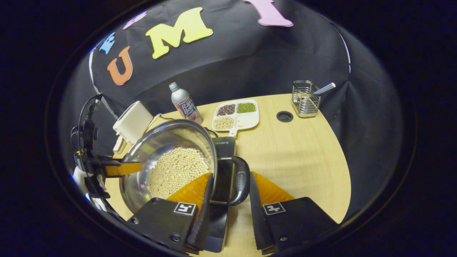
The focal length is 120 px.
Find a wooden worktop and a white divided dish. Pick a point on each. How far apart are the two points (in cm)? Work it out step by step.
Wooden worktop: at (303, 160), depth ≈ 21.6 cm
White divided dish: at (237, 114), depth ≈ 37.8 cm
Difference in the image plane ≈ 20.0 cm
Depth difference = 37.8 − 21.6 = 16.2 cm
Straight-line distance = √(difference in the image plane² + depth difference²) = √(20.0² + 16.2²) = 25.7 cm
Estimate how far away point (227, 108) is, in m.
0.429
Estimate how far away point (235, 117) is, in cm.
37.1
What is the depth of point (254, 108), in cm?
38.0
